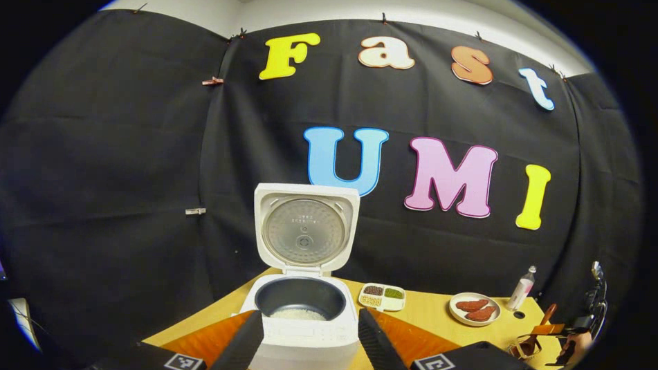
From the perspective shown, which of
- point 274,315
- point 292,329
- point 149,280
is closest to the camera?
point 292,329

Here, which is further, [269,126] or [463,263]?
[269,126]

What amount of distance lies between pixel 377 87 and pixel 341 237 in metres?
0.675

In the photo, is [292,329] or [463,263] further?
[463,263]

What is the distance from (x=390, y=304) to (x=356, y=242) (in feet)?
0.979

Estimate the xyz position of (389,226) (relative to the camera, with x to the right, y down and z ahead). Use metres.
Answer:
(0.224, 0.168, 0.780)

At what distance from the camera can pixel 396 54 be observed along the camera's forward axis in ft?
2.526

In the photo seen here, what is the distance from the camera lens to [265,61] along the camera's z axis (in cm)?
90.3

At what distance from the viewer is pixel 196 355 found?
0.058 m

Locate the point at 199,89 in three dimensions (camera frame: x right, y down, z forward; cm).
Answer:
(-59.7, -55.0, 84.4)

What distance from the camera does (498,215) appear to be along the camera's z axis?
26.58 inches

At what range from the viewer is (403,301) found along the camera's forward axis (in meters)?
0.614

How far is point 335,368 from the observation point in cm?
27.3

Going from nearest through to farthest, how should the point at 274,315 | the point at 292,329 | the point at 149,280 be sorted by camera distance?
the point at 292,329 < the point at 274,315 < the point at 149,280

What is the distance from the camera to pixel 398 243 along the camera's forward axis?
76.8 centimetres

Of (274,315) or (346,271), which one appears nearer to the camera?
(274,315)

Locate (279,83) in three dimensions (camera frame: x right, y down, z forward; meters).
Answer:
(-0.208, -0.528, 0.884)

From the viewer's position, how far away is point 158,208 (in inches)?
27.82

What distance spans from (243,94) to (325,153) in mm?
532

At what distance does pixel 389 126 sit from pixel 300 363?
2.776 feet

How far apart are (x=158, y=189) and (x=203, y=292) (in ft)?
2.137

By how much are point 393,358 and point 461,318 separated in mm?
665

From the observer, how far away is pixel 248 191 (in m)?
0.928
